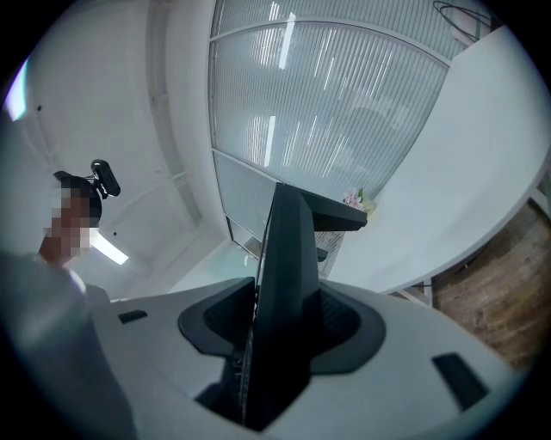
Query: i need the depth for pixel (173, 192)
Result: Around 2.00 meters.
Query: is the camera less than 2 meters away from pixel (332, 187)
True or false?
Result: True
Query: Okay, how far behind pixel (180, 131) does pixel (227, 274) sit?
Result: Roughly 0.93 meters.
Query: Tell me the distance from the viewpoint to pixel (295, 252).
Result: It's roughly 0.10 meters from the lens.
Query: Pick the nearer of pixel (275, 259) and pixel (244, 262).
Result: It's pixel (275, 259).
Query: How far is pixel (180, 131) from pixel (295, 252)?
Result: That's roughly 2.29 meters.
